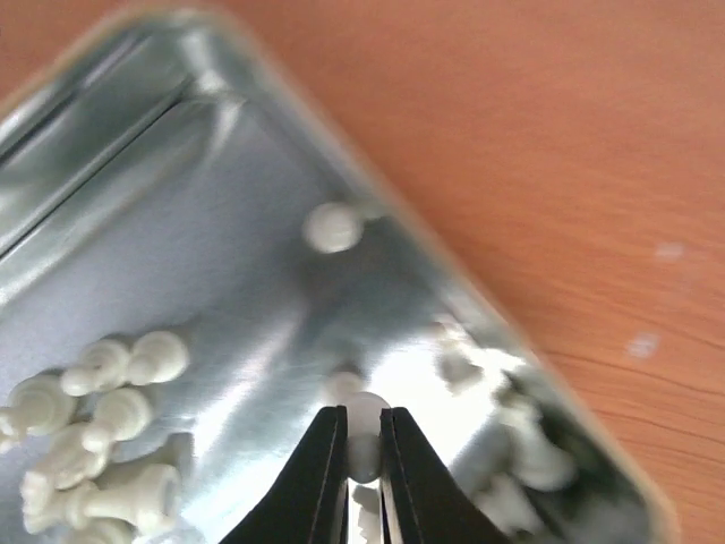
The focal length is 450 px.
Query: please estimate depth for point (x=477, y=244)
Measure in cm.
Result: 16.0 centimeters
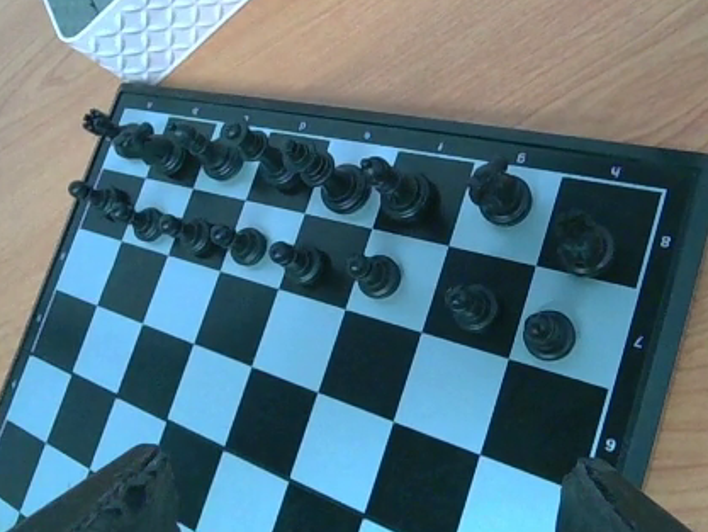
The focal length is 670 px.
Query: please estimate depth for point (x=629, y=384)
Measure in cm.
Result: 19.5 centimeters
